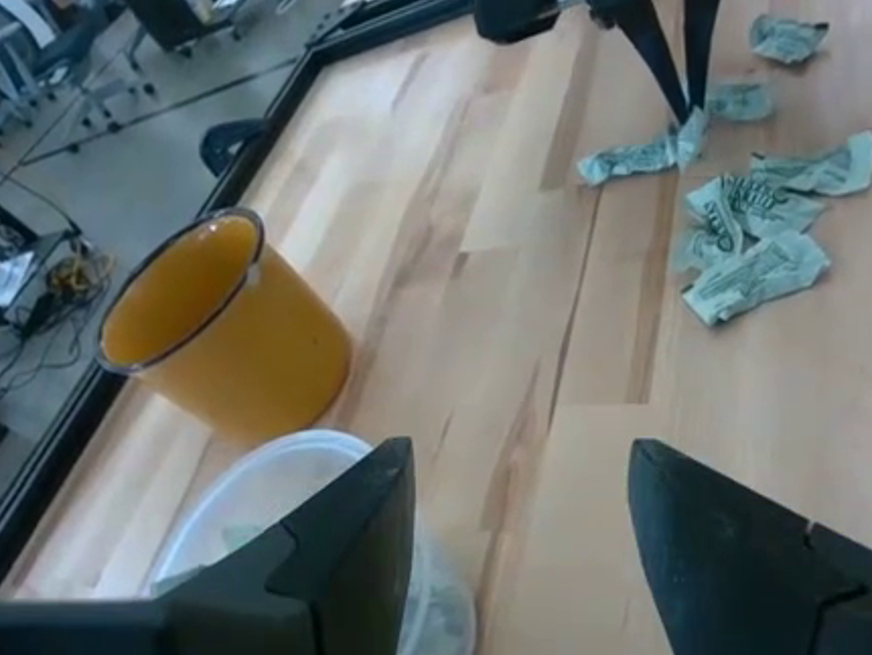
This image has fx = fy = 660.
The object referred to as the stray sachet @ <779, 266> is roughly 6 cm long.
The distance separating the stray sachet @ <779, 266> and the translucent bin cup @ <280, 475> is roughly 23 cm.
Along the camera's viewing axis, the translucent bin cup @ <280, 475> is 25 cm out.
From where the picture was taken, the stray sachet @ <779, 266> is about 29 cm away.
